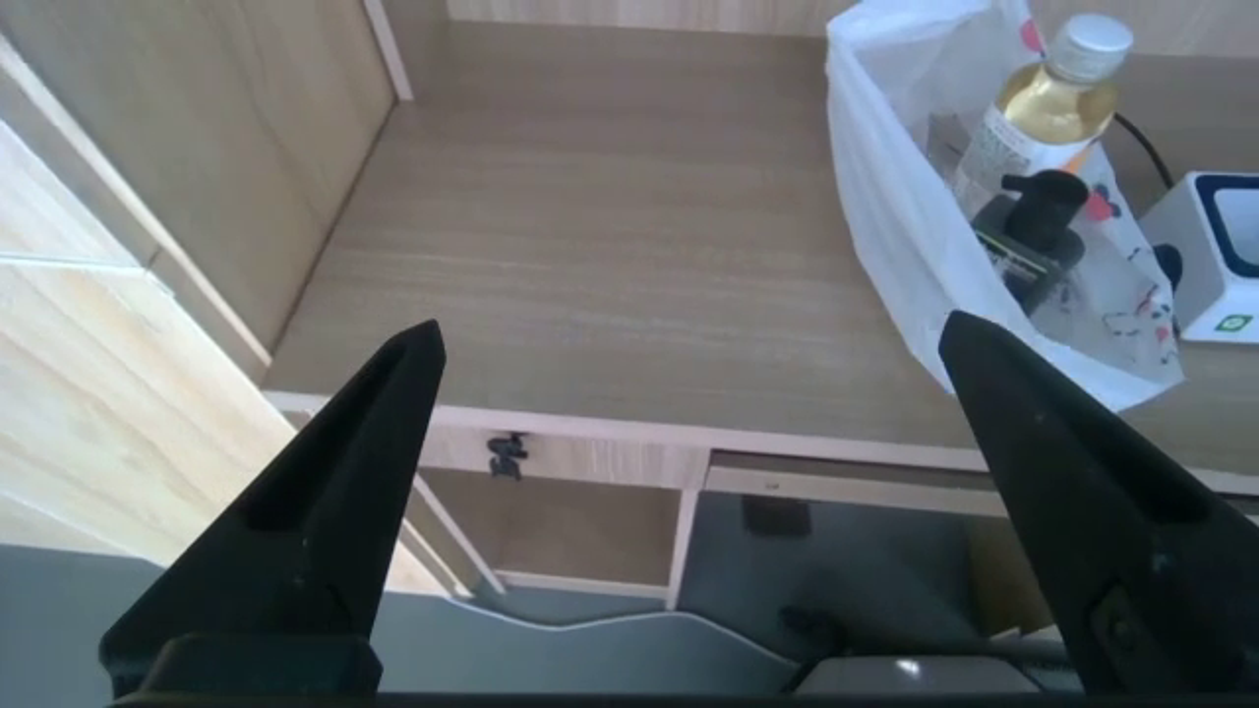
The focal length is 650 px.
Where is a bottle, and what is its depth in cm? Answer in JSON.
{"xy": [1047, 118], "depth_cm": 39.3}
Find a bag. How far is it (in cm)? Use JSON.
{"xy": [925, 58], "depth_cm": 51.2}
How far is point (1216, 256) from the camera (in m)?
0.432
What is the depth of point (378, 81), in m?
0.571
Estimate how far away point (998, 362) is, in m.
0.110
